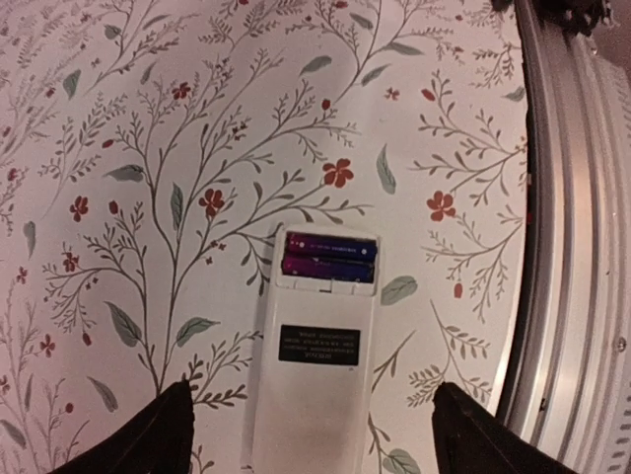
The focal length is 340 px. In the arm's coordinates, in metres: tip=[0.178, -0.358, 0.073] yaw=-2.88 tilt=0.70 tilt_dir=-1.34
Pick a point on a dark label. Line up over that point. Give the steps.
Dark label: pixel (306, 345)
Spot straight below the gripper: (311, 374)
Offset right in the picture ≈ -0.002 m
Offset up in the picture ≈ 0.015 m
Picture right, in the arm's axes = (cos(yaw), sin(yaw)) = (cos(-2.88), sin(-2.88)) = (-0.966, -0.259)
Picture up, in the arm's axes = (-sin(yaw), cos(yaw)) = (0.259, -0.966)
Move = offset right × picture right + offset up × picture up = -0.002 × (-0.966, -0.259) + 0.015 × (0.259, -0.966) = (0.006, -0.014) m
New position = tip + move = (0.178, -0.358) + (0.006, -0.014) = (0.184, -0.372) m
Length of the move = √(0.006² + (-0.014)²) = 0.015 m
Lined up before moving (within 0.02 m)? 0.015 < 0.02, so yes
